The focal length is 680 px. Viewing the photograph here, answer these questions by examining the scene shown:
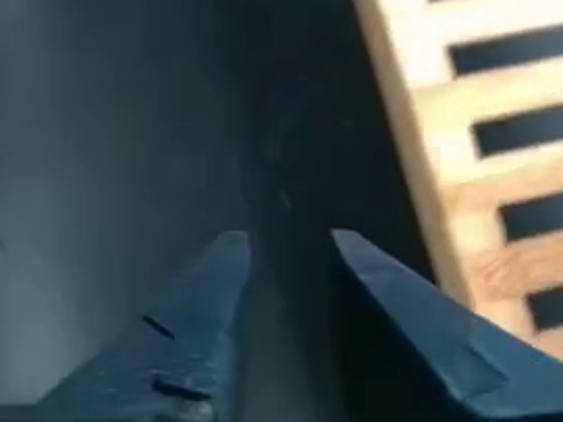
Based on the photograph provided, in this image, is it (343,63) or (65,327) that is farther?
(343,63)

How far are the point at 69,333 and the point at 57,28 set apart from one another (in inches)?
6.69

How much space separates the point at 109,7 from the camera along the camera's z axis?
381 millimetres

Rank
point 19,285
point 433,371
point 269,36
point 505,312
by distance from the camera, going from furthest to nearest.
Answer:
point 269,36 → point 19,285 → point 505,312 → point 433,371

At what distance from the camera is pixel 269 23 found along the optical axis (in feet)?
1.29

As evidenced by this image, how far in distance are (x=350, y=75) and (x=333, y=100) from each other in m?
0.02

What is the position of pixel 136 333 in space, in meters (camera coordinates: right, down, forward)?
(-0.016, 0.013, 0.073)

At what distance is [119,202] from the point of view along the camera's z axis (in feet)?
1.19

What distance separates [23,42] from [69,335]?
16.4cm

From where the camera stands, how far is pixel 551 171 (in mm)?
215

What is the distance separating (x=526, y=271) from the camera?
0.684ft

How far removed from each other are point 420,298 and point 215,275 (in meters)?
0.03

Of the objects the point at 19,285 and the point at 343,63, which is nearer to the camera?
the point at 19,285

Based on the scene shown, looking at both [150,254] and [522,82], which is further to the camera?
[150,254]

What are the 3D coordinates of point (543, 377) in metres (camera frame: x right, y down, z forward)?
(0.024, 0.015, 0.066)

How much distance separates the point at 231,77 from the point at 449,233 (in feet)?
0.69

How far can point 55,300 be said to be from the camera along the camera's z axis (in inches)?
13.66

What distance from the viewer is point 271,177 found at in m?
0.38

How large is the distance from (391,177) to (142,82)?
0.15m

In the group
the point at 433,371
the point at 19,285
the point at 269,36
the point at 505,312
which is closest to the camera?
the point at 433,371

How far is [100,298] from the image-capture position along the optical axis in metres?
0.35

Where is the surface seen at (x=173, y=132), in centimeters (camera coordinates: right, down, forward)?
(-6.0, -4.4, 37.4)

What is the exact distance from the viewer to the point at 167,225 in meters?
0.36
